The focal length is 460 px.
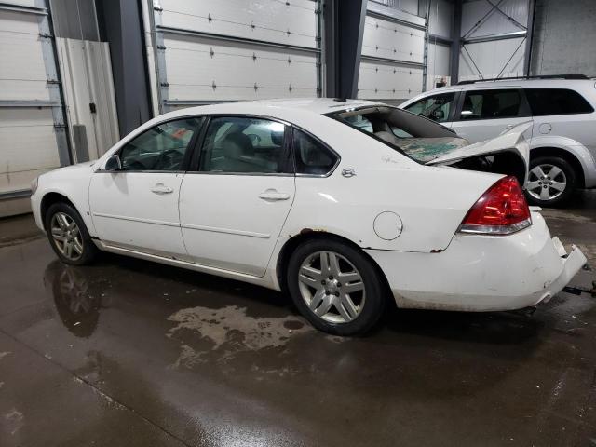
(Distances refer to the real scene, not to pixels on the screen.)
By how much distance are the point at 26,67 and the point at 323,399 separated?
6884 millimetres

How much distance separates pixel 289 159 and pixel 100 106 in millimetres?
6013

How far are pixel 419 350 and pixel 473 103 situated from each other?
4797 mm

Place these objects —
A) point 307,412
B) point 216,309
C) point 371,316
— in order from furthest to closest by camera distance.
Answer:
point 216,309, point 371,316, point 307,412

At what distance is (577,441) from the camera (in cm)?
197

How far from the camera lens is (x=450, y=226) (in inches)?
93.7

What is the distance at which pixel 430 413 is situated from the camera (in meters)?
2.20

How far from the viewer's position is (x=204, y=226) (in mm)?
3191

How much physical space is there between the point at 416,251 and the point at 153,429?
5.20ft

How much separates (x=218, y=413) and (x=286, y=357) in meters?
0.58

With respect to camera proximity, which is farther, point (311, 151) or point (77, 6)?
point (77, 6)

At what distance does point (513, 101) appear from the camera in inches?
244

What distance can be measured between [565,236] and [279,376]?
378cm

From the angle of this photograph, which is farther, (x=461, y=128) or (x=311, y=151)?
(x=461, y=128)

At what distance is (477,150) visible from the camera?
2768 mm

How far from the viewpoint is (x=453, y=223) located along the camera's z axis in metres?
2.38

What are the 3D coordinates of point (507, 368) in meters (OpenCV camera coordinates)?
(1.15, 0.79, 2.53)

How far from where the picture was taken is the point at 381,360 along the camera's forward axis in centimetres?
264

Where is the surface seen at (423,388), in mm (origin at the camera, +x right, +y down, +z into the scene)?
(650, 858, 2389)

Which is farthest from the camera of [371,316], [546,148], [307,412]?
[546,148]

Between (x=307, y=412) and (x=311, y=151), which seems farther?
(x=311, y=151)

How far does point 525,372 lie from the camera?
247cm

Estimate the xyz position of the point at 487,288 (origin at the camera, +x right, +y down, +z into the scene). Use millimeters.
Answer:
(986, 337, 2395)
